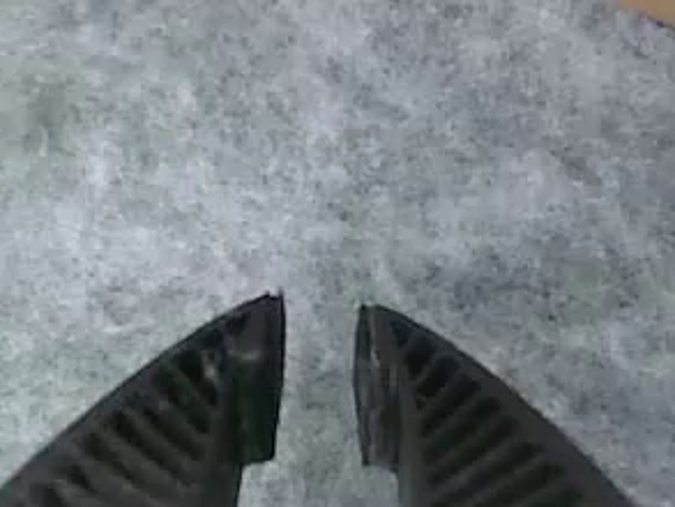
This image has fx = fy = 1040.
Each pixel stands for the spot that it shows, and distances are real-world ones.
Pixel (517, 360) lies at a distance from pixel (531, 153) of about 28 millimeters.
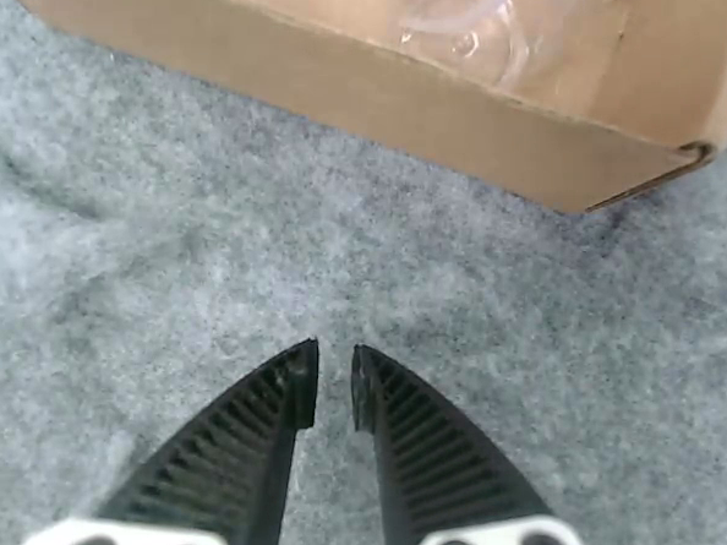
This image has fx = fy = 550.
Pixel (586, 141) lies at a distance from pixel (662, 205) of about 59 millimeters.
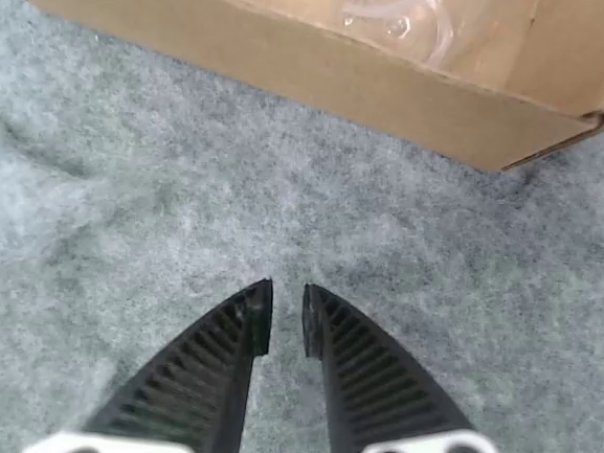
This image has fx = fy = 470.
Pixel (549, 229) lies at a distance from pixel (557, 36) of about 57 millimeters.
